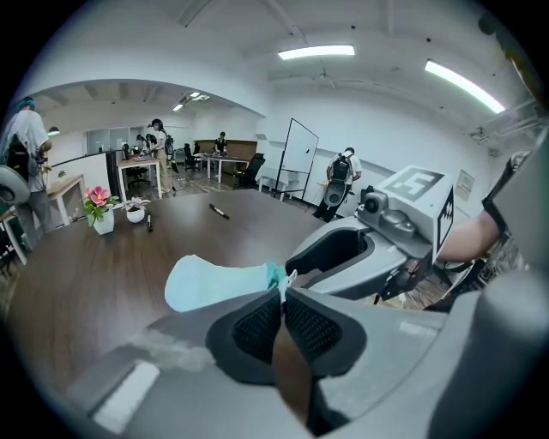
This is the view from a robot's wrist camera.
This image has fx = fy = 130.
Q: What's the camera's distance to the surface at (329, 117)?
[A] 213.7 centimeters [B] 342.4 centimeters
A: [A]
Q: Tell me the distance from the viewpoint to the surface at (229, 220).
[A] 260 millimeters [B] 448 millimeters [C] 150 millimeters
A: [B]
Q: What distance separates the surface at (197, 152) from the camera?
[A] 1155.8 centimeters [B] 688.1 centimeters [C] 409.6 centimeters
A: [C]
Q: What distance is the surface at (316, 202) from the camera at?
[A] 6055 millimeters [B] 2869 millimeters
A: [B]
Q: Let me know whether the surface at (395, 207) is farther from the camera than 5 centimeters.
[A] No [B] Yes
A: [B]
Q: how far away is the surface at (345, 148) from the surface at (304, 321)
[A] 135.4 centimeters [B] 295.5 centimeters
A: [B]
